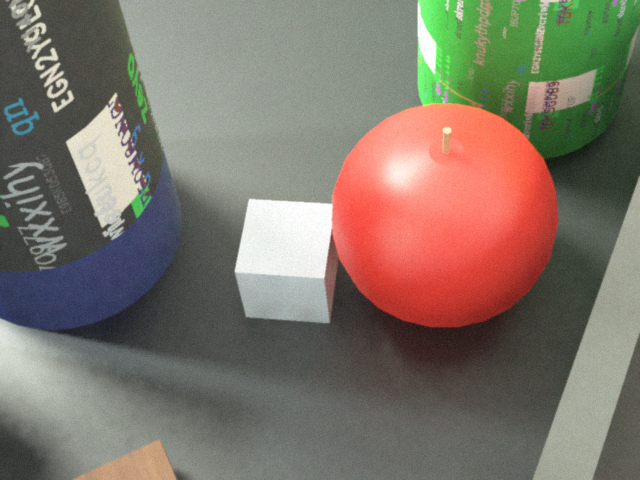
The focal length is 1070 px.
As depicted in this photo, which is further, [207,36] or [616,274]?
[207,36]

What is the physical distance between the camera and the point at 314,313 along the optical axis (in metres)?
0.383

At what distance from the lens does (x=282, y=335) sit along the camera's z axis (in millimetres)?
386

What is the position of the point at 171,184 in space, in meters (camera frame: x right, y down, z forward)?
(-0.056, -0.021, 0.401)

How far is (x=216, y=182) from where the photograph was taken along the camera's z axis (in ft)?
1.401

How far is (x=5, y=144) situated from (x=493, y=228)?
149 millimetres

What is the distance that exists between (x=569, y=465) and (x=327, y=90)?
0.732 feet

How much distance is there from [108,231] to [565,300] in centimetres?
16.4

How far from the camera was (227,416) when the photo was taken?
369 mm

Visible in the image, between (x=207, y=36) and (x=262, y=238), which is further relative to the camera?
(x=207, y=36)

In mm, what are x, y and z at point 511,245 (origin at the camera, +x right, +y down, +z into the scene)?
(60, 2, 335)

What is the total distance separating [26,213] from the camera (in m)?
0.335

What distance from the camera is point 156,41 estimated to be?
1.554ft

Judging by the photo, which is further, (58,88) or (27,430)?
(27,430)

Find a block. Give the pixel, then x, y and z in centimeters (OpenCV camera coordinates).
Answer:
(287, 261), at (-1.1, 0.7, 36.6)

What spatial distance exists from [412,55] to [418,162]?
0.437 ft

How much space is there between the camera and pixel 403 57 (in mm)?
458

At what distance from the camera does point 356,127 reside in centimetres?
43.8
